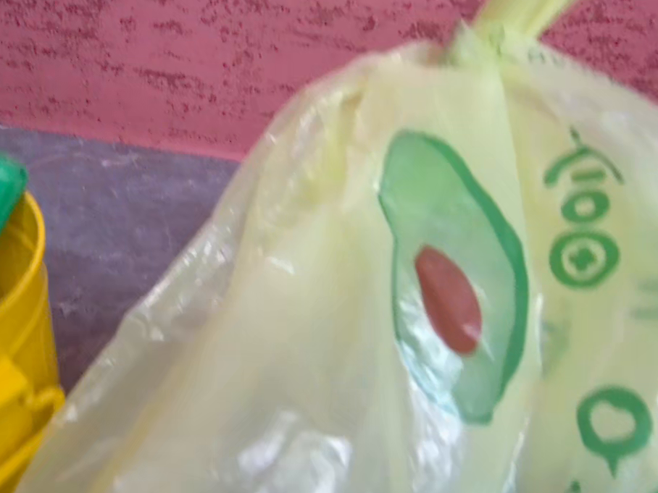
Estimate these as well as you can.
For the log: distance between the spot at pixel 199,87 and the spot at pixel 128,67 (centimeters)? -> 6.3 cm
Is it the case that the spot at pixel 259,45 is closer to the camera than the spot at pixel 32,444? -> no
How far off is the spot at pixel 199,87 from whoever took this picture (centimeters)? -> 42.3 cm
the spot at pixel 117,16 further than 20 cm from cam -> yes
Give me the range from the camera to the spot at pixel 174,98. Give it in centimeters. -> 42.5 cm
Quick one: depth of the spot at pixel 128,67 (centimeters)? -> 40.5 cm
